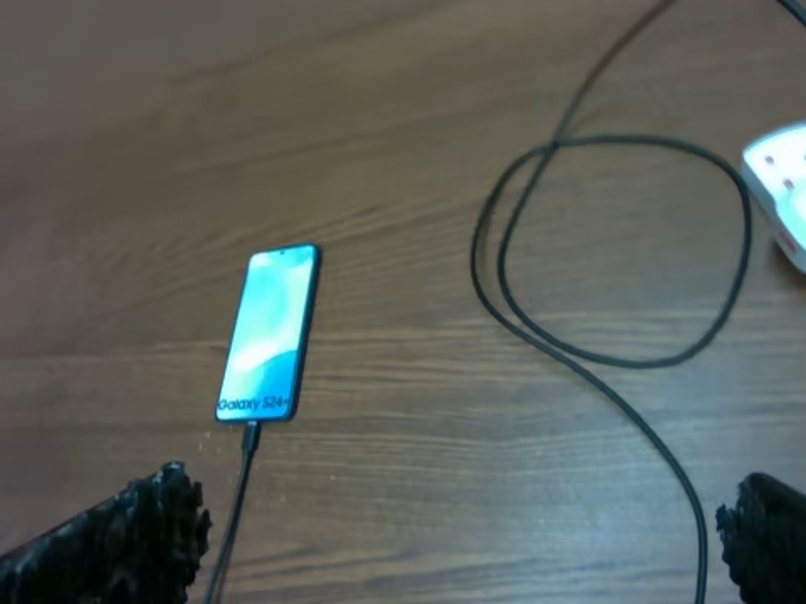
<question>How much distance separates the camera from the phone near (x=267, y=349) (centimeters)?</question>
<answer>45.9 cm</answer>
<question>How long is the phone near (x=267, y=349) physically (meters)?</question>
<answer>0.154 m</answer>
